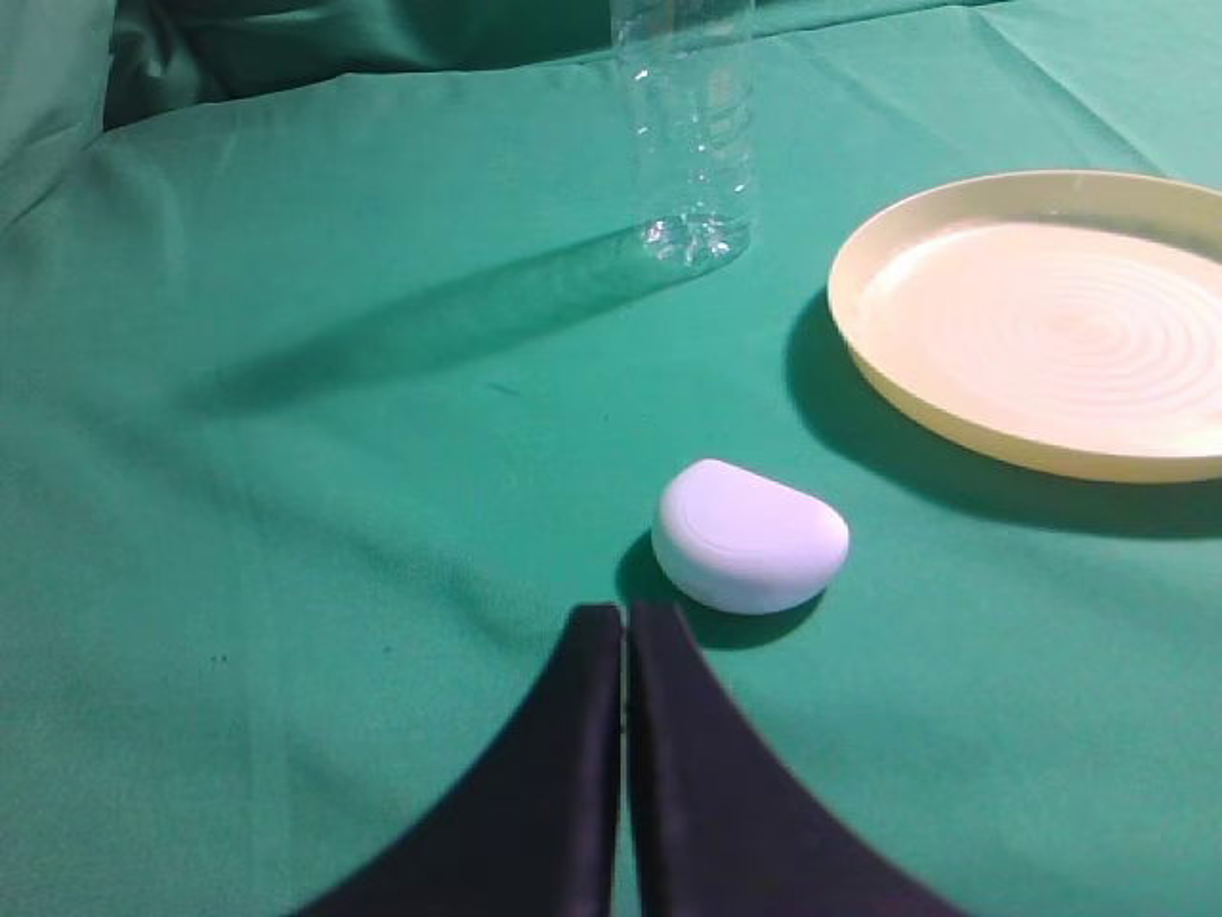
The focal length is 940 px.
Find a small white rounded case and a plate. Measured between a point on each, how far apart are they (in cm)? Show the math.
Small white rounded case: at (747, 535), depth ~ 27.1 cm
Plate: at (1053, 323), depth ~ 36.1 cm
Gap in the image plane ~ 14.7 cm
Depth gap = 36.1 - 27.1 = 9.0 cm
Straight-line distance = sqrt(gap in the image plane**2 + depth gap**2) = sqrt(14.7**2 + 9.0**2) = 17.2 cm
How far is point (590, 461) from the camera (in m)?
0.351
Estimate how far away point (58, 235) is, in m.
0.561
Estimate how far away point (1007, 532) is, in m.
0.293
